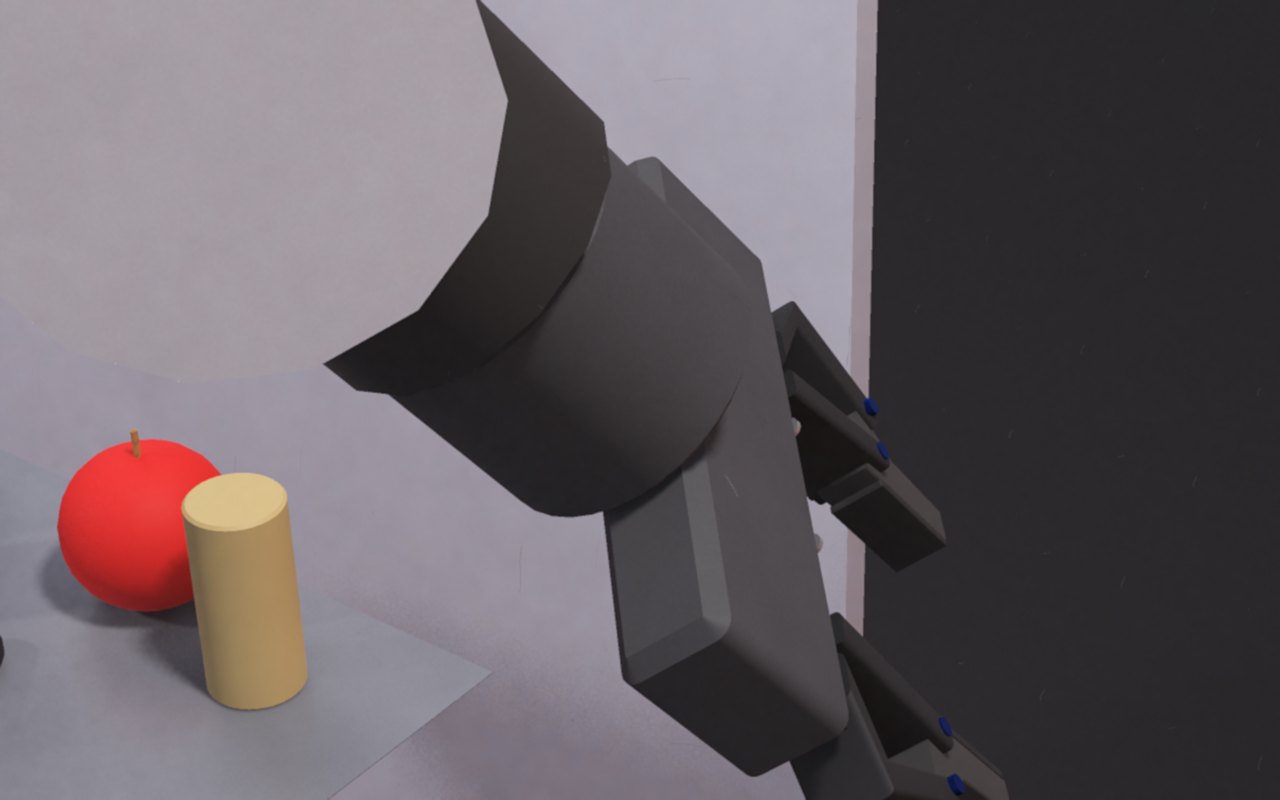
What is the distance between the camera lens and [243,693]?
0.824m

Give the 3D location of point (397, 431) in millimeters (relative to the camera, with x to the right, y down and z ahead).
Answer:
(-128, 17, 1330)

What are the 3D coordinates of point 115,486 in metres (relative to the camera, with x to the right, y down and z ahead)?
(-0.177, 0.029, 0.849)

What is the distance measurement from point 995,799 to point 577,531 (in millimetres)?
753

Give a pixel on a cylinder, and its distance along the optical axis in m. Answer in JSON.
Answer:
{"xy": [245, 590], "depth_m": 0.803}

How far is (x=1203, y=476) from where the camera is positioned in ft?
8.244

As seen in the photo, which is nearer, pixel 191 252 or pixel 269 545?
pixel 191 252

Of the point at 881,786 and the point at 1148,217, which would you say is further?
the point at 1148,217

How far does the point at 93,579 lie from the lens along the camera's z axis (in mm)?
854

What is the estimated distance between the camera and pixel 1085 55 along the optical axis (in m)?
3.424

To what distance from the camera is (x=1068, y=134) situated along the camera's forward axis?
3209mm

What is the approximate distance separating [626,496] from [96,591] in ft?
1.359

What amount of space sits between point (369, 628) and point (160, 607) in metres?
0.072

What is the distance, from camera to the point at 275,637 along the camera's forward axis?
81.7 centimetres

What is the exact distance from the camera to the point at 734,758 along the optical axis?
491 millimetres

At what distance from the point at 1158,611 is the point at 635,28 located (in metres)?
1.331

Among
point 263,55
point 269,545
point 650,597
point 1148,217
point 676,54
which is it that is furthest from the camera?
point 1148,217

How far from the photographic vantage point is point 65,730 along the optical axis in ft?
2.697
